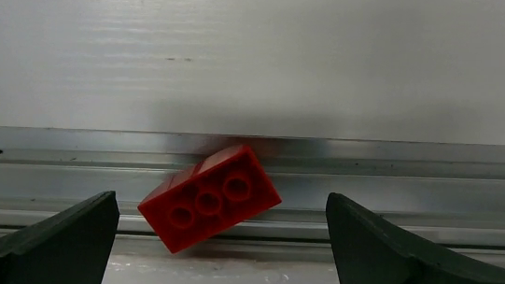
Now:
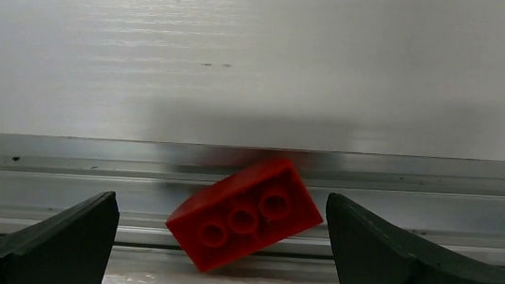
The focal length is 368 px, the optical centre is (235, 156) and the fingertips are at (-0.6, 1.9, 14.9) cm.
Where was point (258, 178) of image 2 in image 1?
[220, 163]
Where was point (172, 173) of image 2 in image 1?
[145, 160]
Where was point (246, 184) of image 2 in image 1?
[209, 168]
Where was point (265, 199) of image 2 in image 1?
[228, 182]
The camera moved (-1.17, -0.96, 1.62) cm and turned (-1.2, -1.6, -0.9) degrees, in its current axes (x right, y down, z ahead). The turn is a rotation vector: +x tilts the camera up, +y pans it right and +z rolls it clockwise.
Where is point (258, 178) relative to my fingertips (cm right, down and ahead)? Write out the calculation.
In image 1: (220, 163)
Lens distortion: small
Without the rotation = (220, 163) rotated by (1.2, 1.6, 0.9) degrees = (230, 155)
Shift in x = 230 − 258 = -28 px
Pixels from centre = 230 − 235 = -5 px
Depth = (focal length × move right − pixels from centre × move ahead) / shift = (368 × (-1.17) − (-5) × 1.62) / (-28) = (-430.56 − (-8.1)) / (-28) = -422.46 / (-28) = 15.1 cm
Right of the camera = (x − centre x) × depth / focal length = (258 − 235) × 15.1 / 368 = 0.9 cm
Down from the camera = (y − centre y) × depth / focal length = (178 − 156) × 15.1 / 368 = 0.9 cm
Offset = (right, down, depth) − fingertips = (0.9, 0.9, 15.1) − (-0.6, 1.9, 14.9) = (1.5, -1.0, 0.2) cm
Is that point where the fingertips would close? maybe
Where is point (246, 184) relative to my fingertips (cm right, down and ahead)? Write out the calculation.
In image 1: (209, 168)
Lens distortion: small
Without the rotation = (209, 168) rotated by (1.2, 1.6, 0.9) degrees = (219, 160)
Shift in x = 219 − 246 = -27 px
Pixels from centre = 219 − 235 = -16 px
Depth = (focal length × move right − pixels from centre × move ahead) / shift = (368 × (-1.17) − (-16) × 1.62) / (-27) = (-430.56 − (-25.92)) / (-27) = -404.64 / (-27) = 15.0 cm
Right of the camera = (x − centre x) × depth / focal length = (246 − 235) × 15.0 / 368 = 0.4 cm
Down from the camera = (y − centre y) × depth / focal length = (184 − 156) × 15.0 / 368 = 1.1 cm
Offset = (right, down, depth) − fingertips = (0.4, 1.1, 15.0) − (-0.6, 1.9, 14.9) = (1.0, -0.8, 0.1) cm
Is that point where the fingertips would close? maybe
